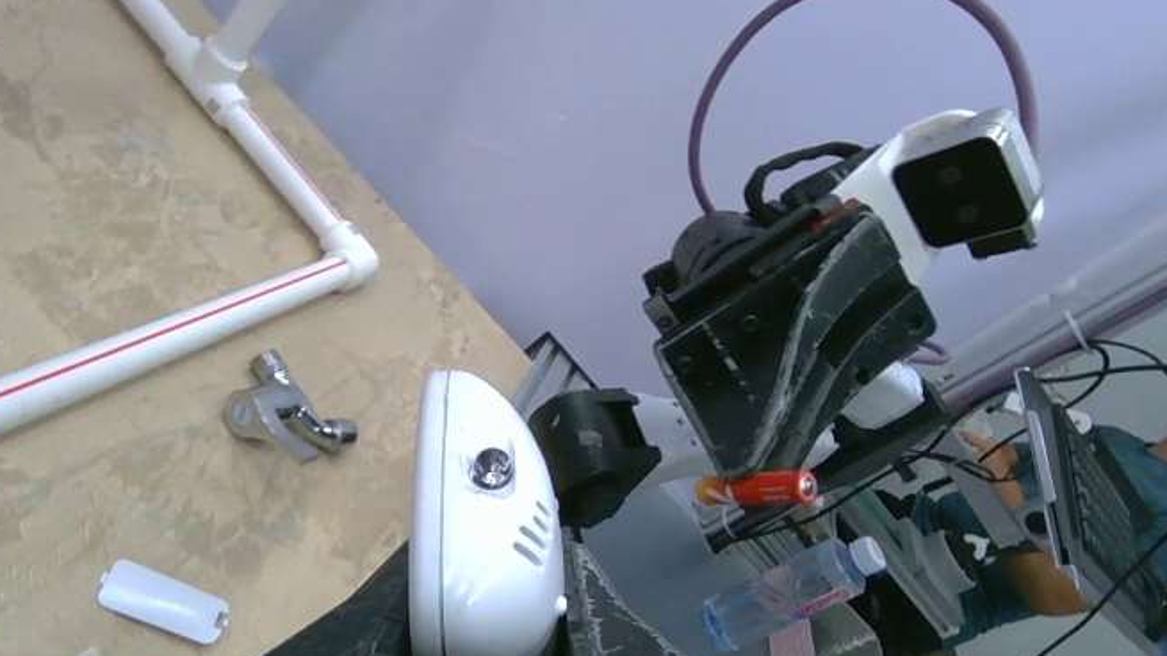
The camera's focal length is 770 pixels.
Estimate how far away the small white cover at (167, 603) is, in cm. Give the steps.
Actual size ≈ 6.4 cm
Edges: (102, 579), (227, 626)
Size in the image = √((227 - 102)² + (626 - 579)²) = 134 px
Depth = focal length × actual size / size in the image = 770 × 6.4 / 134 = 36.8 cm
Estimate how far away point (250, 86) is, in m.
0.692
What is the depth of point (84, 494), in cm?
38.5
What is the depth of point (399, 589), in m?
0.112
